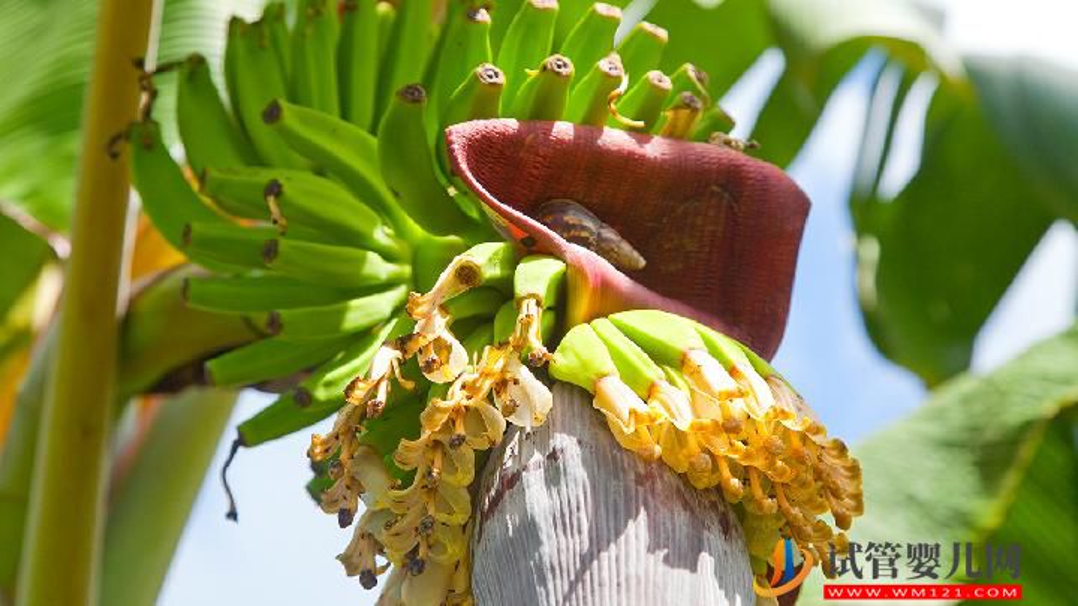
- What's the distance to the green banana seen at x=301, y=205 from the camera position? Measure in cm.
- 100.0 cm
- what's the real distance the point at x=1027, y=139 to the green banana seen at x=301, y=205
Measure in cm.
- 34.1 cm
- Which is nearer to us in this shot, the point at x=211, y=151 or the point at x=617, y=488?
- the point at x=617, y=488
- What is the depth value of the point at x=1027, y=139? Measure in cm.
- 104.0 cm
- Roughly how far is the point at x=617, y=488 from the point at x=211, y=151 in the actual scene? Measure in cm.
- 36.3 cm
- what is distance of the point at x=1029, y=428 to the camera
Measure in cm.
- 119.9 cm
